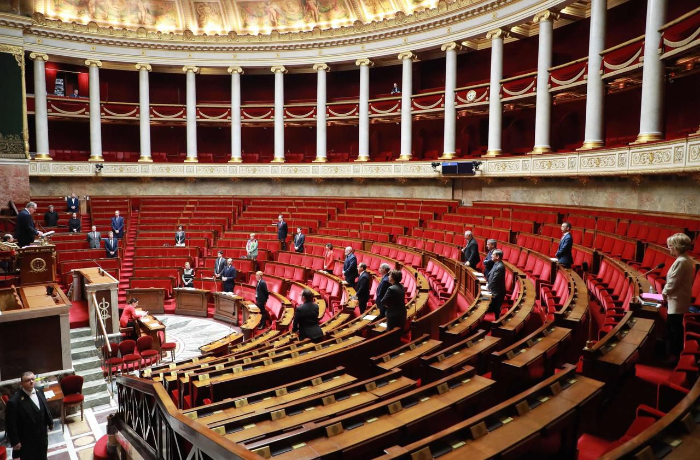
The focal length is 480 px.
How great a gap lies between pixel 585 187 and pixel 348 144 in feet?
44.4

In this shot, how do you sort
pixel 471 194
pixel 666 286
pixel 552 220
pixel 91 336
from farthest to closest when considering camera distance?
pixel 471 194 → pixel 552 220 → pixel 91 336 → pixel 666 286

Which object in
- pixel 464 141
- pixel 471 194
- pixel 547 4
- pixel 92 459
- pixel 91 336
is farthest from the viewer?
pixel 464 141

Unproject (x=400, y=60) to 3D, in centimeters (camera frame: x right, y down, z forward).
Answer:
(233, -779, 2200)

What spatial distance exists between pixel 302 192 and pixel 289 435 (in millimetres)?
19431

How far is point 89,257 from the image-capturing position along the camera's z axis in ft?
43.0

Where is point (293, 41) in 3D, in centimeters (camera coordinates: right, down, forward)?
(-252, -848, 2144)

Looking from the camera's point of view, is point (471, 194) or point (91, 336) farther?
point (471, 194)

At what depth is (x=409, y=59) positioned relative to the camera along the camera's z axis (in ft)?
64.6

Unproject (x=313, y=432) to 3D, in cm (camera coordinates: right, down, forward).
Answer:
(-21, 115, 271)

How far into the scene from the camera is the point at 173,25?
22562 mm

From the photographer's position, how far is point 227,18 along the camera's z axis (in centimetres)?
2256

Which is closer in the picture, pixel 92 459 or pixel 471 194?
pixel 92 459

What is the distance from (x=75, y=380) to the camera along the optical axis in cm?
694

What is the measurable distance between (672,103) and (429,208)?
7.85 m

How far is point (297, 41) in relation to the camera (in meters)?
21.4

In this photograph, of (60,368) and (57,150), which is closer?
(60,368)

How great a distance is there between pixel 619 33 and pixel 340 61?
1089 cm

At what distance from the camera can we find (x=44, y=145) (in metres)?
20.1

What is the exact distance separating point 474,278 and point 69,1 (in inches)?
875

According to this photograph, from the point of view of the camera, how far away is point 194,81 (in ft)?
73.3

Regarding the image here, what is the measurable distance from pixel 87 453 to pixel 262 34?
20.0 metres

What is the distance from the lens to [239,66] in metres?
22.2
